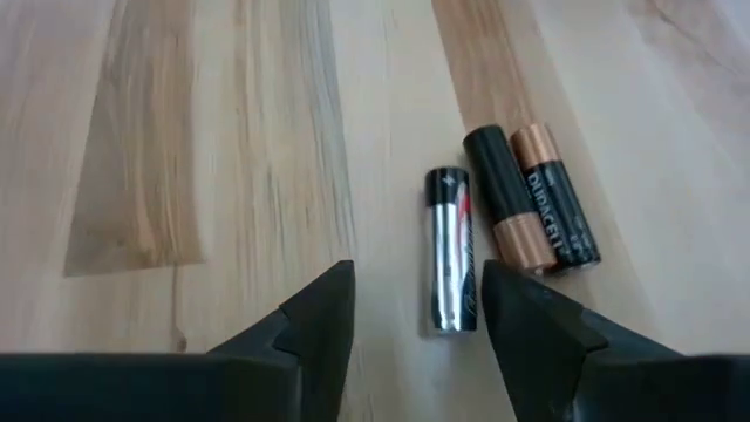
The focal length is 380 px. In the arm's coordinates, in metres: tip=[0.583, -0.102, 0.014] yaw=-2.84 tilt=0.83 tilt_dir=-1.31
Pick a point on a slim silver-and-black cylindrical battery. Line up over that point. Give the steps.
Slim silver-and-black cylindrical battery: at (451, 249)
Spot straight below the gripper: (415, 282)
Offset right in the image ~ 0.009 m
Offset up in the image ~ 0.007 m
Image right, in the arm's axes = (cos(yaw), sin(yaw)) = (cos(-2.84), sin(-2.84)) = (-0.955, -0.297)
Image up, in the arm's axes = (-sin(yaw), cos(yaw)) = (0.297, -0.955)
Move = offset right * image right + offset up * image up = 0.009 * (-0.955, -0.297) + 0.007 * (0.297, -0.955) = (-0.007, -0.009) m
New position = tip + move = (0.583, -0.102) + (-0.007, -0.009) = (0.576, -0.111) m
Length of the move = sqrt((-0.007)**2 + (-0.009)**2) = 0.011 m
Lined up before moving (within 0.02 m)? 0.011 < 0.02, so yes
